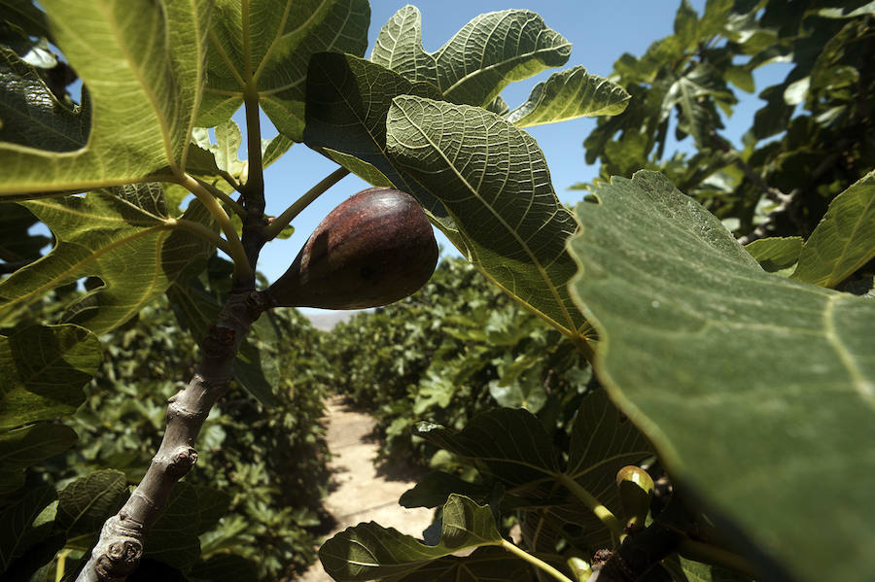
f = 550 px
For a 4.9 centimetres opening, is the ripe purple fig at <362, 256> narrow enough? True or false?
=> true
Quick question, how long is the ripe purple fig at <362, 256>? No need to be exact. Tell me briefly.
=> Tip to tip, the ripe purple fig at <362, 256> measures about 6 centimetres.
How far is the ripe purple fig at <362, 256> from where the picture was taken? No need to be exact. Tell me briefly.
=> Measured from the camera, the ripe purple fig at <362, 256> is 19 centimetres away.
